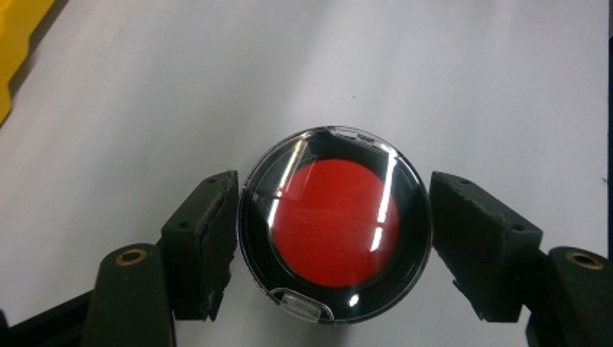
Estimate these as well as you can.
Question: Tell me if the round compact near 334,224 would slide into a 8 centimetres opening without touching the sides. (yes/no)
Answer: yes

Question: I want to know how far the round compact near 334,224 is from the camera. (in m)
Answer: 0.085 metres

